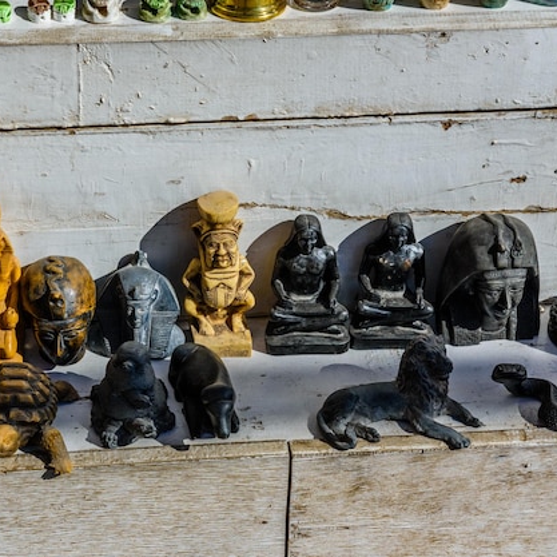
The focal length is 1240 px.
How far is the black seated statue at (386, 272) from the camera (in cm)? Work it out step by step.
Opposite edges: (391, 213), (391, 348)
Actual size ≈ 37.2 cm
Apparent size = 348 − 213 = 135 px
Depth = focal length × actual size / apparent size = 1240 × 37.2 / 135 = 341.7 cm
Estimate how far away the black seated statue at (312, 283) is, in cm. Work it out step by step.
Opposite edges: (307, 213), (306, 353)
Actual size ≈ 38.1 cm
Apparent size = √((307 − 306)² + (353 − 213)²) = 140 px
Depth = focal length × actual size / apparent size = 1240 × 38.1 / 140 = 337.5 cm
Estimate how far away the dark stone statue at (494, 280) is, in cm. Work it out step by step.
Opposite edges: (487, 213), (487, 340)
Actual size ≈ 34.6 cm
Apparent size = 340 − 213 = 127 px
Depth = focal length × actual size / apparent size = 1240 × 34.6 / 127 = 337.8 cm
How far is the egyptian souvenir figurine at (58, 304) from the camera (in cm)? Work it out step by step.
Opposite edges: (57, 255), (57, 366)
Actual size ≈ 29.0 cm
Apparent size = 366 − 255 = 111 px
Depth = focal length × actual size / apparent size = 1240 × 29.0 / 111 = 324.0 cm
